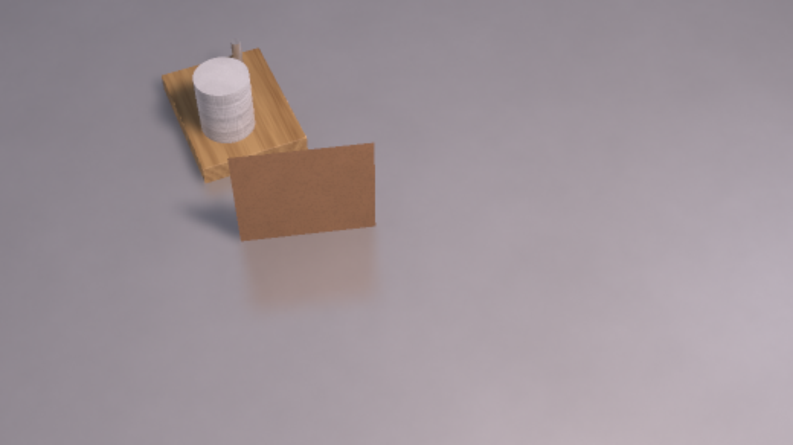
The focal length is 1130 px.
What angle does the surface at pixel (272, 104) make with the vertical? ~90°.
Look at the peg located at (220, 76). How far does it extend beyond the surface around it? ~2 inches.
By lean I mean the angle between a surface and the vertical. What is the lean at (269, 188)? ~0°.
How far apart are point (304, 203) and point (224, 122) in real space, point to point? ~4 inches.
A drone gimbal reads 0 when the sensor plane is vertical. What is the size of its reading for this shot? ~51°.
